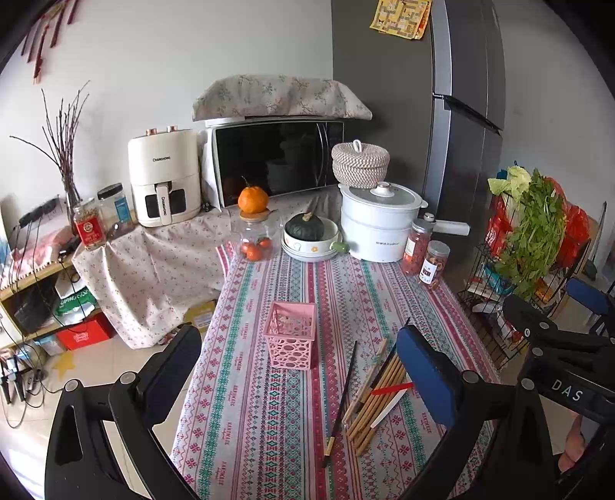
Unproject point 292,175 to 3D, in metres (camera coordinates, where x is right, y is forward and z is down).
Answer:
(-0.027, 0.772, -0.285)

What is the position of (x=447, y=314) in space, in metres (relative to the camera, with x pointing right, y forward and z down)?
(0.357, 0.480, 0.132)

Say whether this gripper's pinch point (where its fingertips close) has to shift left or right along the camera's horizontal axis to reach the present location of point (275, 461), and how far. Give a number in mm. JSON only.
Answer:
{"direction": "left", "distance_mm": 37}

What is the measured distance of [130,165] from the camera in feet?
1.80

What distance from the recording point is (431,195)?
0.73m

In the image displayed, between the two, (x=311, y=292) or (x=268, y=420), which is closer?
(x=268, y=420)

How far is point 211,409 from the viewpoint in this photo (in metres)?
0.32

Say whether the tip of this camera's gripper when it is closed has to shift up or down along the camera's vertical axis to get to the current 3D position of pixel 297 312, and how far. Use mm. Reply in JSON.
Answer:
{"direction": "down", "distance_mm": 58}

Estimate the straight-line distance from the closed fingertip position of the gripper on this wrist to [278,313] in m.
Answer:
0.29

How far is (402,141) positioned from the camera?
29.76 inches

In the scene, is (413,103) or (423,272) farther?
(413,103)

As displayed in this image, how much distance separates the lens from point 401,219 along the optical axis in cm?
56.2

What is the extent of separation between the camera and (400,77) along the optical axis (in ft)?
2.05

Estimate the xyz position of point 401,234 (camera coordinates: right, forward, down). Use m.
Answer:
(0.268, 0.588, -0.068)

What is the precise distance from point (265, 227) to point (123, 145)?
701 mm

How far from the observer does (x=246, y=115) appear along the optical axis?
0.55m

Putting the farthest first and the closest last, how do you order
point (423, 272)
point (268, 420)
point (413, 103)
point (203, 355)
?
1. point (413, 103)
2. point (423, 272)
3. point (203, 355)
4. point (268, 420)

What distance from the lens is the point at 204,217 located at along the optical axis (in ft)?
2.37

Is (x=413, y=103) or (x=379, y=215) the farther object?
(x=413, y=103)

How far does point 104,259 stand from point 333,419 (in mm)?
760

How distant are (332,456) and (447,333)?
1.168 ft

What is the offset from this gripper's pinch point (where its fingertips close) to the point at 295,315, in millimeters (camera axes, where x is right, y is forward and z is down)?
(-8, 284, 66)

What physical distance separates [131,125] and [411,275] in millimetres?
1131

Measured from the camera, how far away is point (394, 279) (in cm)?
60.0

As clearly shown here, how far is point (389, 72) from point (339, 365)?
0.99 meters

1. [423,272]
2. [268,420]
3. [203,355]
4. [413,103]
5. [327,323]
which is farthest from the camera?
[413,103]

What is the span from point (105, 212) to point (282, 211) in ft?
2.07
